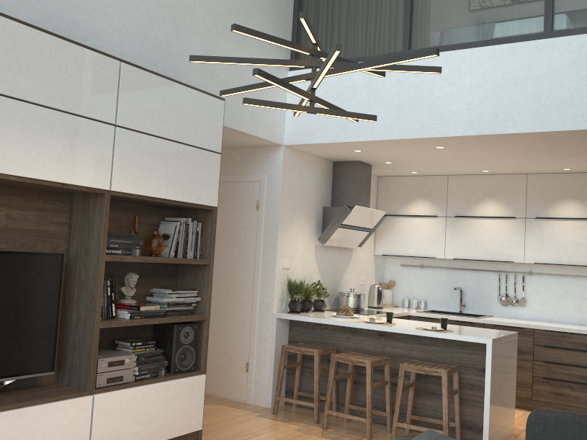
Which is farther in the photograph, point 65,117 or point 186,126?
point 186,126

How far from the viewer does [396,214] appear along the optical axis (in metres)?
7.52

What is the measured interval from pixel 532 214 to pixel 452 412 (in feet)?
8.41

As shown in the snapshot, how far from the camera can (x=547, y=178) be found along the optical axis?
6640 mm

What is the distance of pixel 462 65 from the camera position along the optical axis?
507 cm

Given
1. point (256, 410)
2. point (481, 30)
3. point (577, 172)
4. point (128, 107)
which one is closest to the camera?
point (128, 107)

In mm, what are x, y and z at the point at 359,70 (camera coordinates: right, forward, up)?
(265, 2578, 606)

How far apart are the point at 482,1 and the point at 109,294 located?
11.9 ft

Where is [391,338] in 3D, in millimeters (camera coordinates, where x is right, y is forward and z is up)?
(832, 5444, -1004)

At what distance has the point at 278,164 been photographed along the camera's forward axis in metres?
5.94

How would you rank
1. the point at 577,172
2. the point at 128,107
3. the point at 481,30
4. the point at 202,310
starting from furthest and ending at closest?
the point at 577,172 > the point at 481,30 > the point at 202,310 > the point at 128,107

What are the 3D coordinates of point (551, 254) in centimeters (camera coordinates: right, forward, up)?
(265, 656, -35)

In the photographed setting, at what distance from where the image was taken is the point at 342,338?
18.7ft

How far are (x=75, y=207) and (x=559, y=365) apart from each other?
188 inches

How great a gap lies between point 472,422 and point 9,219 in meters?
3.69

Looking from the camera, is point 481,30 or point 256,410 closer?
point 481,30

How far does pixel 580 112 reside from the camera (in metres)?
4.57

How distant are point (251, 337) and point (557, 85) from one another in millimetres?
3357

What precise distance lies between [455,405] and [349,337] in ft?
3.58

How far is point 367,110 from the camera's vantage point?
5488mm

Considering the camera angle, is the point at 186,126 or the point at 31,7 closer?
the point at 31,7

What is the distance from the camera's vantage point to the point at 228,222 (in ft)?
20.3

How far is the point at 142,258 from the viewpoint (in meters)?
4.01
